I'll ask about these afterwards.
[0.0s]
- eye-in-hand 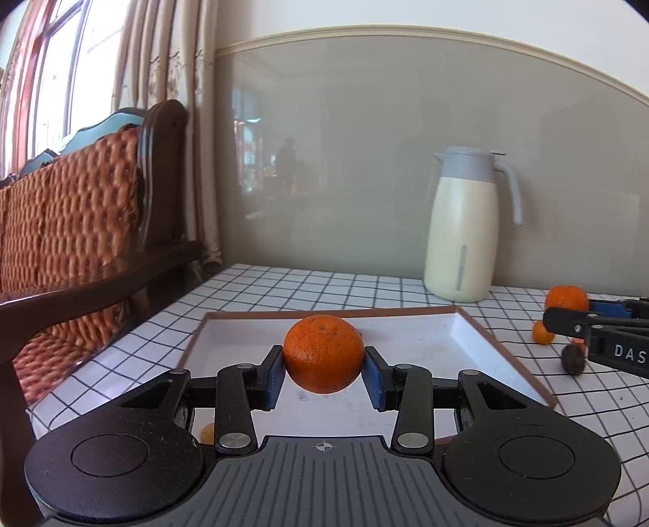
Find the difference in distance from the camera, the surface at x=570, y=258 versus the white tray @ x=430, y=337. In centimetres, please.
The surface at x=570, y=258 is farther by 15.5 cm.
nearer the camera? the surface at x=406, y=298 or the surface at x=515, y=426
The surface at x=515, y=426 is the nearer one.
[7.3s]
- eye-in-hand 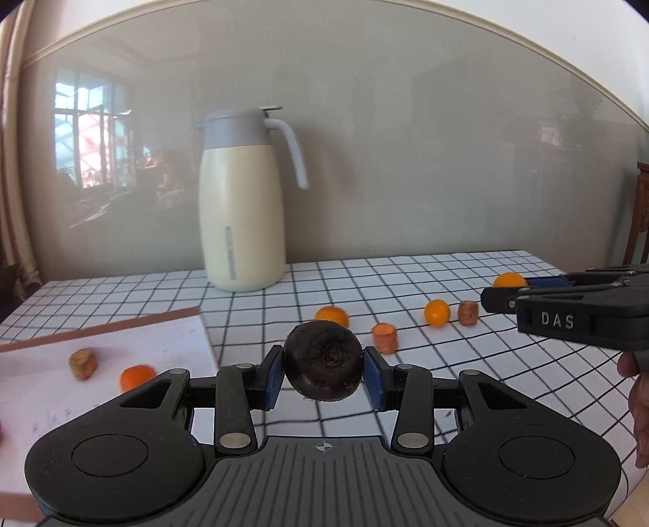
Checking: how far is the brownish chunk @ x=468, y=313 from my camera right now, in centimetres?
It's roughly 35.1 cm from the lens.
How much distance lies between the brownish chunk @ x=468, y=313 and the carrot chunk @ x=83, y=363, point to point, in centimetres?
It's about 45.4 cm.
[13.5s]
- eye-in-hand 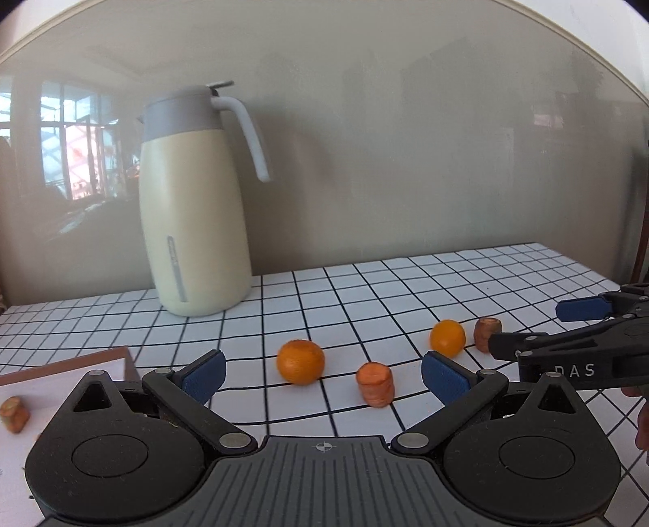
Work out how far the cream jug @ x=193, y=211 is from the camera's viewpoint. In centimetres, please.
30.3 cm from the camera.
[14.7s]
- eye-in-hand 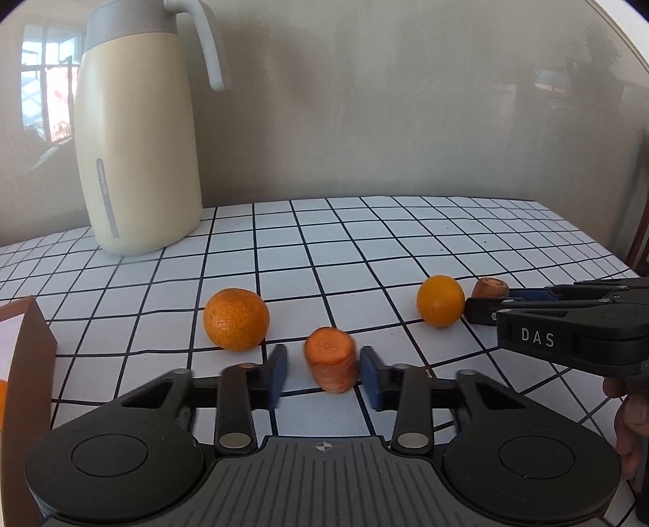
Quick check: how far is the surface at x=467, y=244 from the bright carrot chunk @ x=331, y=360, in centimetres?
Looks like 22.7 cm.
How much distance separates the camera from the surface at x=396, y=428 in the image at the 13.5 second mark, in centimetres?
It's about 19.2 cm away.
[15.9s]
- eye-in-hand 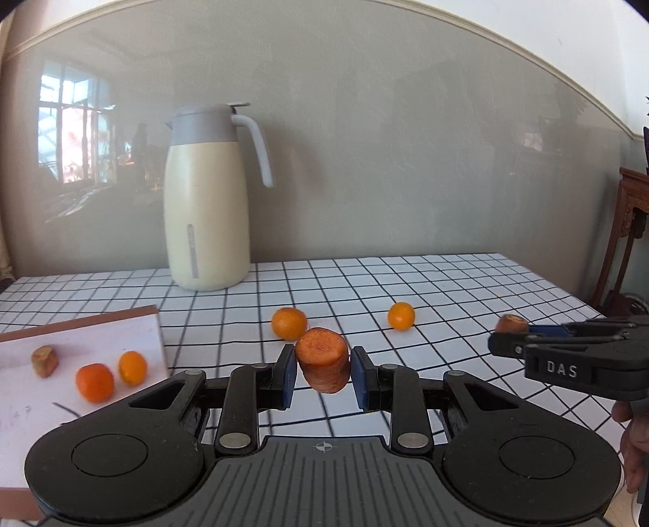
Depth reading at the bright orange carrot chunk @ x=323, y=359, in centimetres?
I'd estimate 13.2 cm.
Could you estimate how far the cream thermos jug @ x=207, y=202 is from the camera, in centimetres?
The cream thermos jug @ x=207, y=202 sits about 38.3 cm away.
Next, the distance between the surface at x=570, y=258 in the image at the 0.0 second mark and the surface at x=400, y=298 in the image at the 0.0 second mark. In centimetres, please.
Roughly 45.5 cm in a straight line.
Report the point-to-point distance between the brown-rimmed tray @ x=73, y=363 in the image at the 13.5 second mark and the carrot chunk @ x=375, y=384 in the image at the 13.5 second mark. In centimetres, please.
About 26.0 cm.
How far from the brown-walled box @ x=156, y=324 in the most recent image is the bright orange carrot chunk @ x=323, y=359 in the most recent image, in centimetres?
Somewhere around 23.3 cm.
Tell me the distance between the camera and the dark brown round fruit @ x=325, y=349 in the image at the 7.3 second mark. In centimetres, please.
That's 13.7 cm.
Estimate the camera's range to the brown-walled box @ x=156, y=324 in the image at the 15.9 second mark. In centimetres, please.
Estimated at 28.4 cm.
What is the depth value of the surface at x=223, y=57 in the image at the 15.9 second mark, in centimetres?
Roughly 41.1 cm.
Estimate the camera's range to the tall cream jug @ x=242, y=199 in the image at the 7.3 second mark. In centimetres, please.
The camera is 40.0 cm from the tall cream jug @ x=242, y=199 in the image at the 7.3 second mark.
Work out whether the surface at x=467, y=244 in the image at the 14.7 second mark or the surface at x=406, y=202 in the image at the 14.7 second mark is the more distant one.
The surface at x=406, y=202 in the image at the 14.7 second mark is further.
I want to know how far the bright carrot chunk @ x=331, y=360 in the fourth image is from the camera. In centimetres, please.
Its depth is about 13.6 cm.
